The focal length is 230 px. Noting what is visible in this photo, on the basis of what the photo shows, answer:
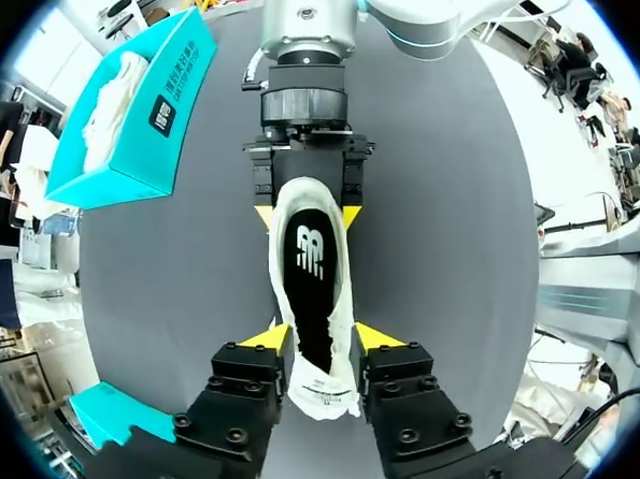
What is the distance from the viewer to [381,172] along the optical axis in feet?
0.993

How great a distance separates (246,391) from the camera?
0.065 metres

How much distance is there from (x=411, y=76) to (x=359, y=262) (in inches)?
14.00

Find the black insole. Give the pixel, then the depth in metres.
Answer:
(315, 257), 0.253 metres

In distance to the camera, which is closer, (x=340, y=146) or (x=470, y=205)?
(x=340, y=146)

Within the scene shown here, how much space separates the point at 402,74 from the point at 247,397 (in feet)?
1.567

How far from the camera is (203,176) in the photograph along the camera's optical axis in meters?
0.306

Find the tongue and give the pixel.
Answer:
[323, 388]

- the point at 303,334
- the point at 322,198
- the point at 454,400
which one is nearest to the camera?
the point at 322,198

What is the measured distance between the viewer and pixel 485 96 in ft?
1.040

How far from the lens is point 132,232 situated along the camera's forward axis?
300mm

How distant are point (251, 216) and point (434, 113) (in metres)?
0.344

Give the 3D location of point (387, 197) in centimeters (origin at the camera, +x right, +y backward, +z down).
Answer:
(9.3, -29.9, -5.8)

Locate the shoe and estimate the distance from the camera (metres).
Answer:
[315,287], 0.250 metres

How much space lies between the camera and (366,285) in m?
0.290

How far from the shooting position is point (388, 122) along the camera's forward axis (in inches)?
12.19

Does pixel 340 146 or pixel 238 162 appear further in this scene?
pixel 238 162

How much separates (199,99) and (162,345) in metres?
0.441

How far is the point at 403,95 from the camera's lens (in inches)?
12.39

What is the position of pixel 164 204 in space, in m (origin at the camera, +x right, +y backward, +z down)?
(-0.253, -0.303, -0.056)
